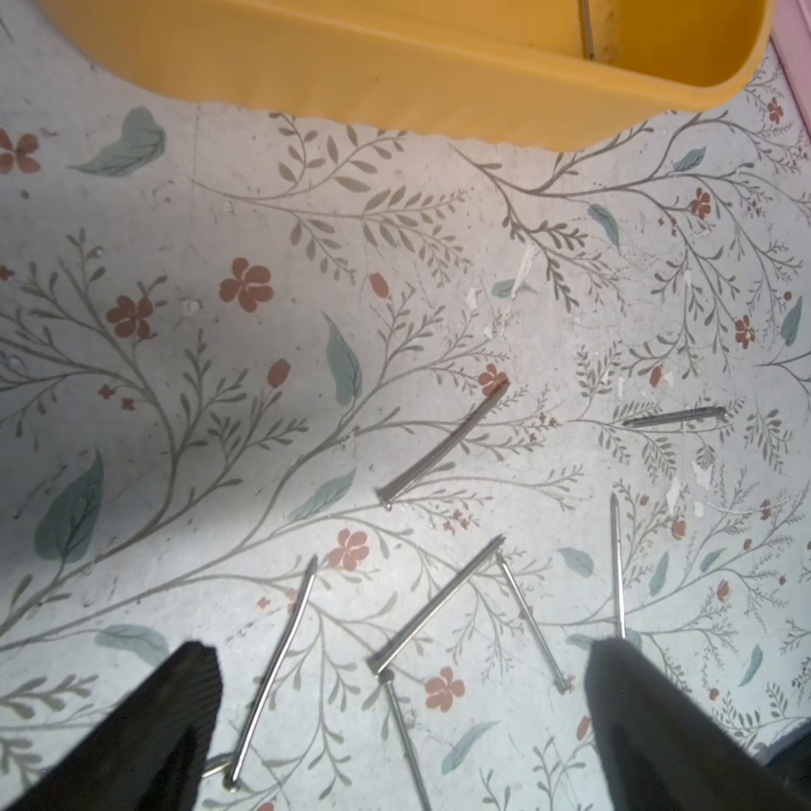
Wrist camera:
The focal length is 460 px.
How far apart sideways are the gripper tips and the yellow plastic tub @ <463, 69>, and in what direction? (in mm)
18 millimetres right
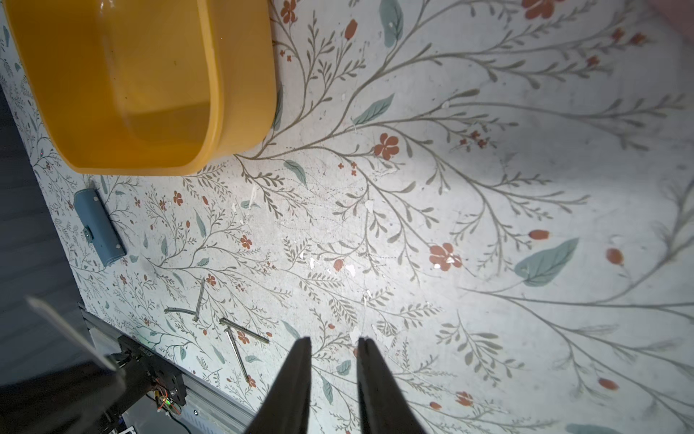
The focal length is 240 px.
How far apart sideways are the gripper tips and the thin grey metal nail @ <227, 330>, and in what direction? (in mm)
138 millimetres left
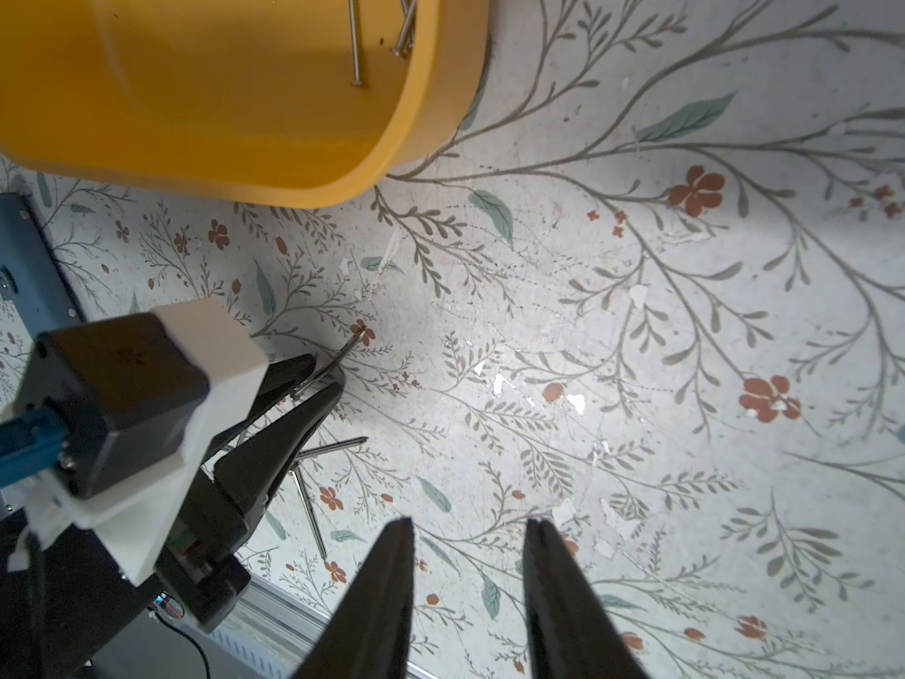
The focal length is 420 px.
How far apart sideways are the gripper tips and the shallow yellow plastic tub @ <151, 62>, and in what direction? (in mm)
171 millimetres left
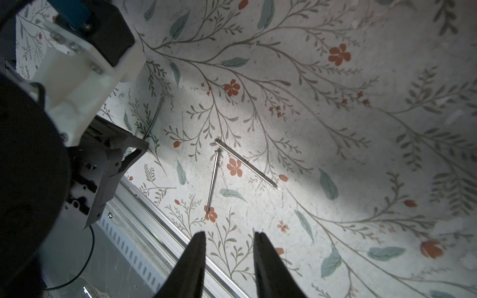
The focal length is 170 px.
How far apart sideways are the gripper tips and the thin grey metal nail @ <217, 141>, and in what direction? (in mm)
16 millimetres left
